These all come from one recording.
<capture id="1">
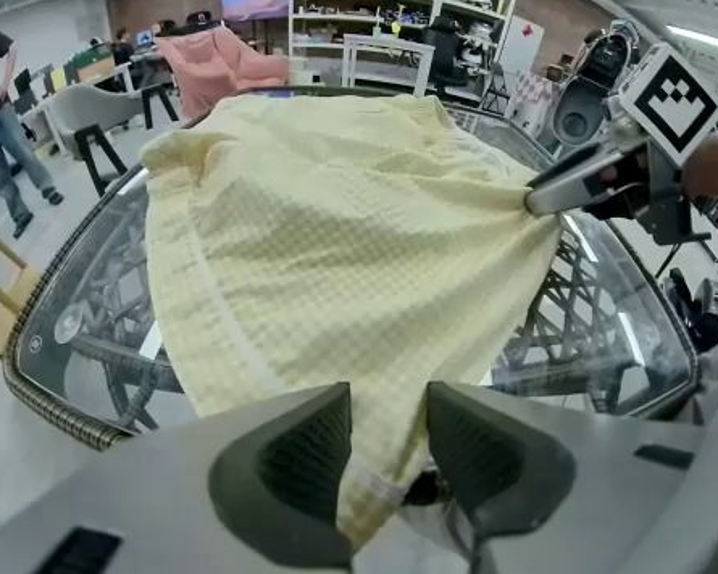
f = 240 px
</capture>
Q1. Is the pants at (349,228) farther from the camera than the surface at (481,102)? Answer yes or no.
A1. No

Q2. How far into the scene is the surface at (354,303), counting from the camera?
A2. Around 5.0in

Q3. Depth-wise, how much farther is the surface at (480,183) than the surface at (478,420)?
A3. Around 4.9in

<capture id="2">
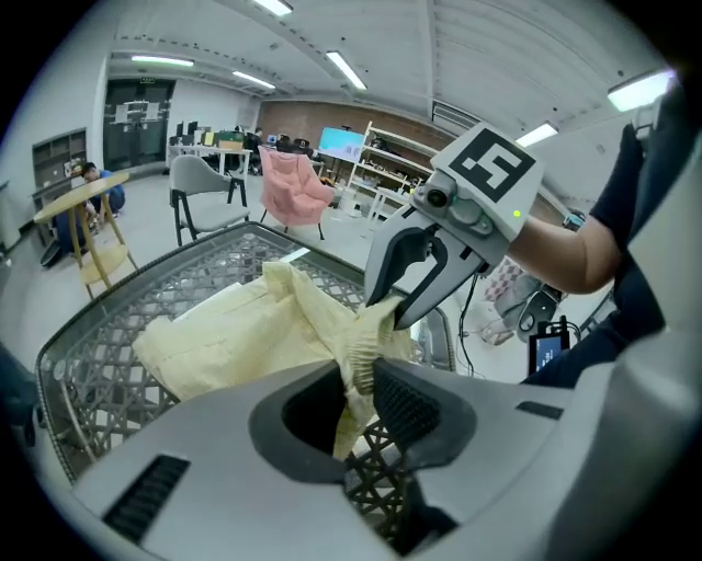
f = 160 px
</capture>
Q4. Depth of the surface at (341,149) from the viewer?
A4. Around 133.3in

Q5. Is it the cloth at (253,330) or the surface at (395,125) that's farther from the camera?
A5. The surface at (395,125)

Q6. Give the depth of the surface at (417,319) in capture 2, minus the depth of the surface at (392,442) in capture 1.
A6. 1.0in

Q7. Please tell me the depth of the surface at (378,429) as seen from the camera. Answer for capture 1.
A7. Around 4.4in

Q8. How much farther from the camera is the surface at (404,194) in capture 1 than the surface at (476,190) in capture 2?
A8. 2.7in

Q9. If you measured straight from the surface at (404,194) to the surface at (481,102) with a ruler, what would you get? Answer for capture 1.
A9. Around 154.9in

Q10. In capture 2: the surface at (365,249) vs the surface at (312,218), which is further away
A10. The surface at (365,249)

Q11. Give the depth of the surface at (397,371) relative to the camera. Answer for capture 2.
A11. Around 3.1in

